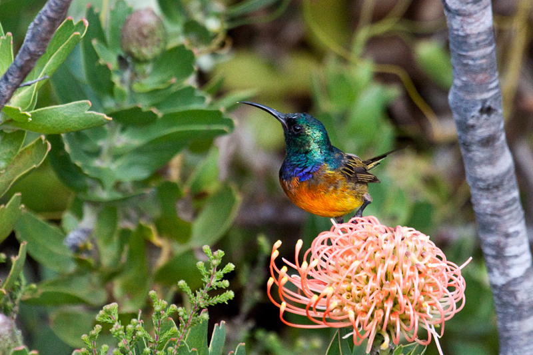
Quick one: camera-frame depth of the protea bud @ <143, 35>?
43.6 cm
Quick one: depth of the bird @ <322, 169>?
43.9 cm
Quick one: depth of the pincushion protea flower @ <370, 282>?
36.2 cm
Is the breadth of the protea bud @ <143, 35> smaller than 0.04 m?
yes
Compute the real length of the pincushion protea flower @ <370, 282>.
8.6 cm
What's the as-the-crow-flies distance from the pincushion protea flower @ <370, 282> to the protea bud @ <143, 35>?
17.9 cm
